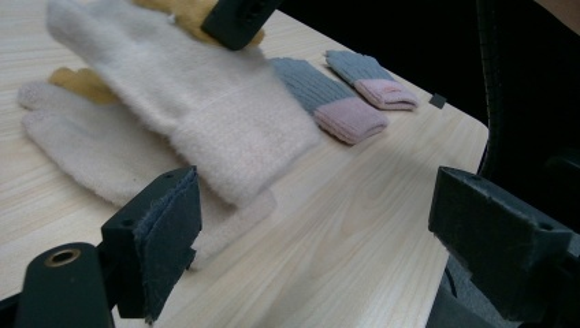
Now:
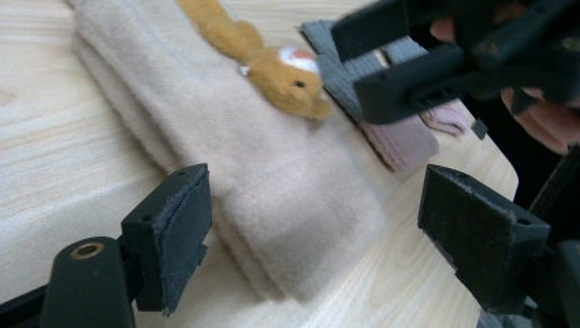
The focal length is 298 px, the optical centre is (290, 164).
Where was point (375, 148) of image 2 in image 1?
[331, 133]
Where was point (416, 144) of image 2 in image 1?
[362, 119]
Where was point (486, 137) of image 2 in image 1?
[446, 105]
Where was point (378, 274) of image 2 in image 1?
[346, 214]
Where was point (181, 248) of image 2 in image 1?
on the gripper
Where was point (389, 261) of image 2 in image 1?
[355, 205]
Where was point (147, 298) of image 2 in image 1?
on the gripper
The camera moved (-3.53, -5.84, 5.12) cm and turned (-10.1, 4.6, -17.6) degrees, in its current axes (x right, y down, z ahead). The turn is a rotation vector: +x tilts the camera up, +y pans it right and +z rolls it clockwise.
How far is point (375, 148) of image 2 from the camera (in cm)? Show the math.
Same point in image 1: (331, 133)
Lens distortion: small
Without the rotation = (331, 133) rotated by (10.1, -4.6, 17.6) degrees = (324, 90)
Parallax in y = 90 - 148 = -58 px
Pixels from centre = 90 - 164 = -74 px
Depth = (focal length * move down - pixels from centre * move ahead) / parallax = (298 * (-5.84) - (-74) * 5.12) / (-58) = (-1740.32 - (-378.88)) / (-58) = -1361.44 / (-58) = 23.5 cm
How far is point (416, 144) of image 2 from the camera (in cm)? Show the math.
Same point in image 1: (362, 119)
Lens distortion: small
Without the rotation = (362, 119) rotated by (10.1, -4.6, 17.6) degrees = (358, 87)
Parallax in x = 358 - 416 = -58 px
Pixels from centre = 358 - 290 = 68 px
Depth = (focal length * move right - pixels from centre * move ahead) / parallax = (298 * (-3.53) - 68 * 5.12) / (-58) = (-1051.94 - 348.16) / (-58) = -1400.1 / (-58) = 24.1 cm
